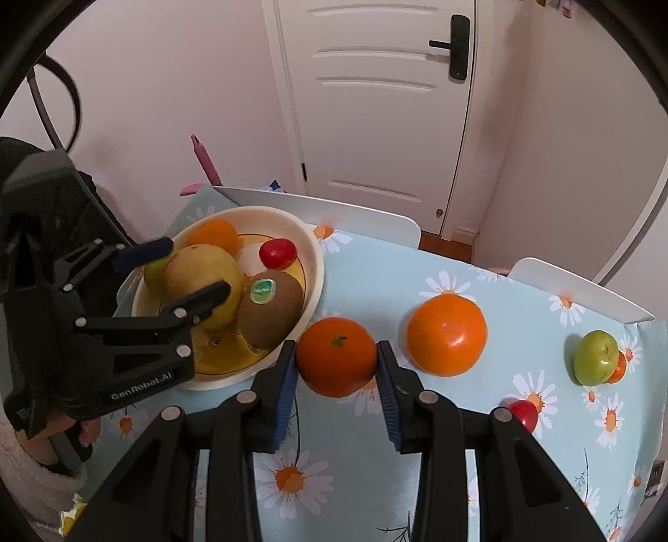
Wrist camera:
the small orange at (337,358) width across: 0.034 m
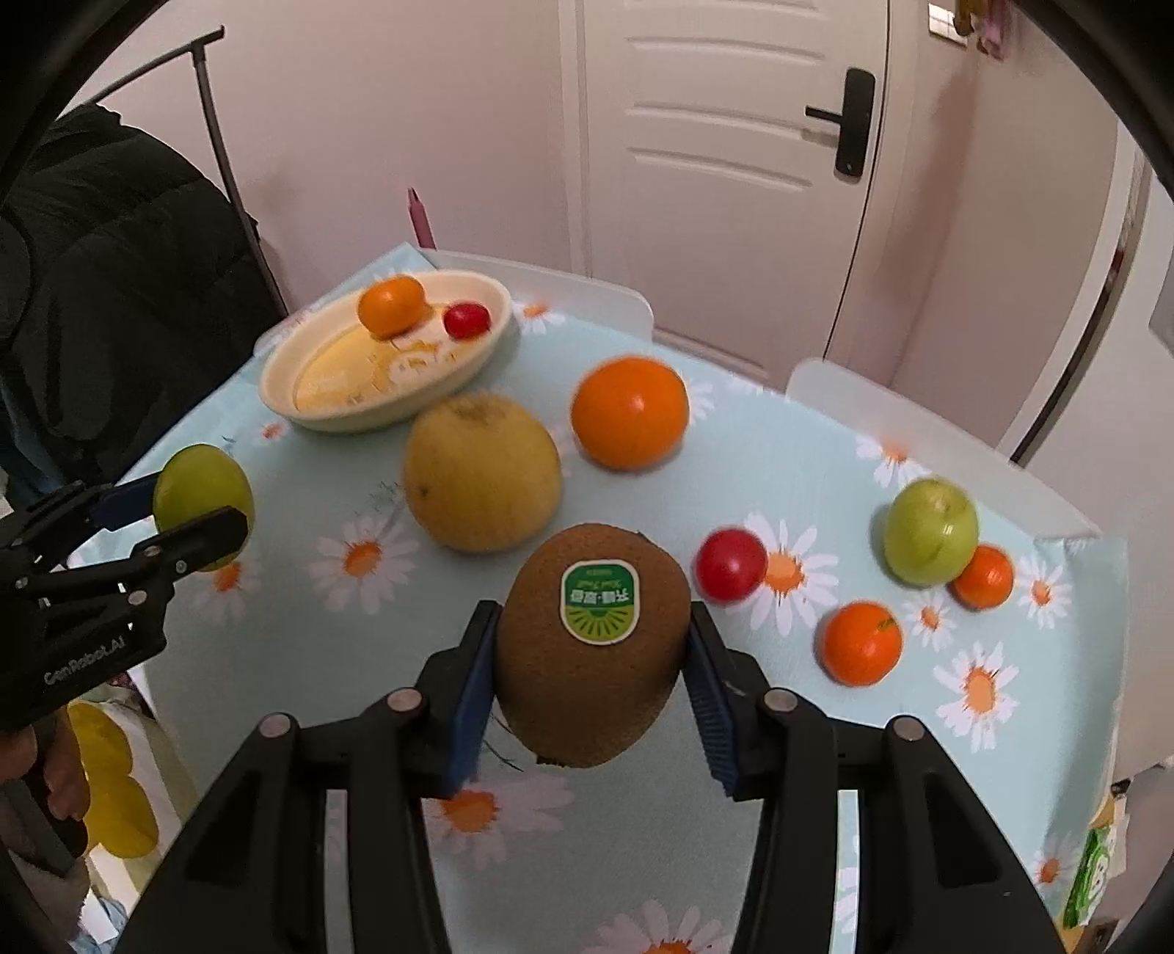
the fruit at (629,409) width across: 0.059 m
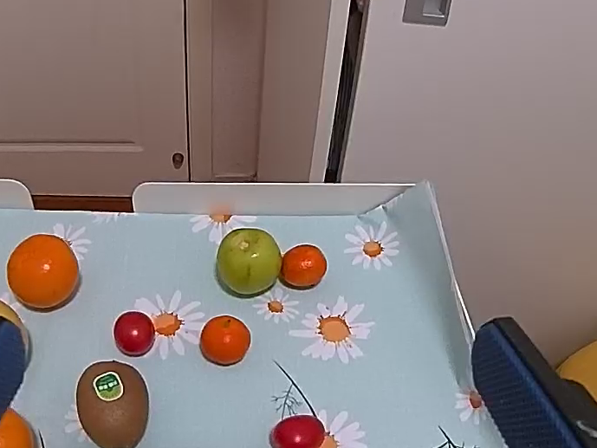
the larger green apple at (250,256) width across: 0.051 m
